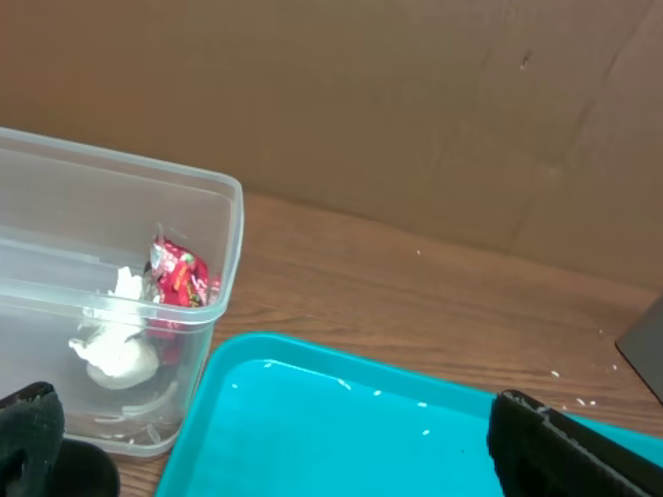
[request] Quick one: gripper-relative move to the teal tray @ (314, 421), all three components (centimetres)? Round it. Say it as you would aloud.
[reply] Three centimetres right, seventeen centimetres down, fifteen centimetres forward.
